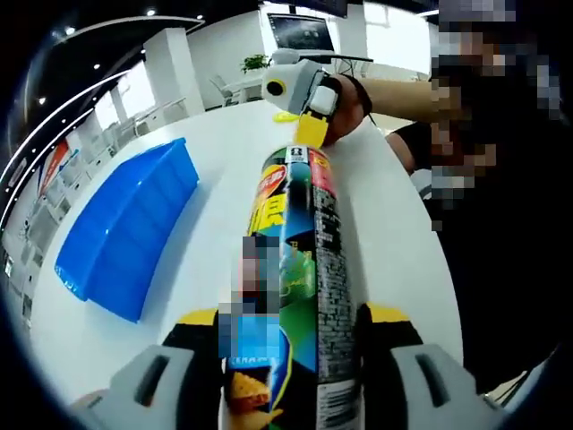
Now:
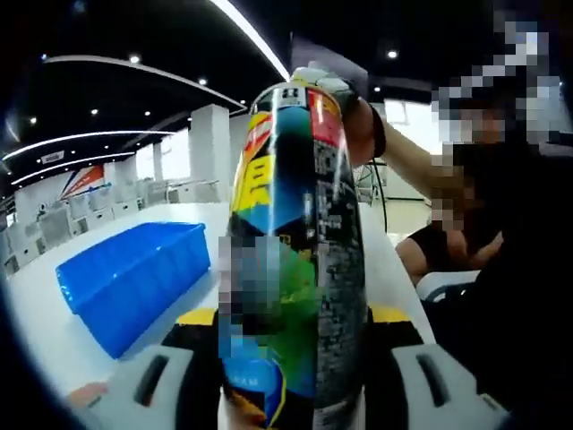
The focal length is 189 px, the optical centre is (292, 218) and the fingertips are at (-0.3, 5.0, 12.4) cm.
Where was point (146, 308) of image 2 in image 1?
[147, 252]
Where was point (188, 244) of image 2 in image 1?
[170, 164]
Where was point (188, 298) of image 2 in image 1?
[183, 222]
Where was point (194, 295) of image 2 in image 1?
[188, 217]
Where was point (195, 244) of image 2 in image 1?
[178, 161]
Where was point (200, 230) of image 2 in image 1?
[179, 145]
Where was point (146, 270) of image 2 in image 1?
[135, 210]
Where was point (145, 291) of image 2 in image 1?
[140, 234]
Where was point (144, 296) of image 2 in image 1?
[141, 240]
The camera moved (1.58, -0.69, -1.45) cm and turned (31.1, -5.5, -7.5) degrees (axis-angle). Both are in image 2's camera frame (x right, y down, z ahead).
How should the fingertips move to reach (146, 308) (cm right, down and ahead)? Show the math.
In image 1: (147, 252)
Lens distortion: too large to triangulate
Depth ≈ 14.1 cm
Right of the camera ≈ -15.9 cm
Down from the camera ≈ 9.8 cm
From the fingertips = (right, down, depth) - fingertips = (-15.9, 9.8, 14.1) - (-0.3, 5.0, 12.4) = (-15.6, 4.8, 1.7) cm
Between the fingers? no
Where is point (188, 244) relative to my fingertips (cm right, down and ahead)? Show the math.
In image 1: (170, 164)
Lens distortion: too large to triangulate
Depth ≈ 22.4 cm
Right of the camera ≈ -13.9 cm
Down from the camera ≈ 3.5 cm
From the fingertips = (right, down, depth) - fingertips = (-13.9, 3.5, 22.4) - (-0.3, 5.0, 12.4) = (-13.6, -1.5, 10.0) cm
Between the fingers? no
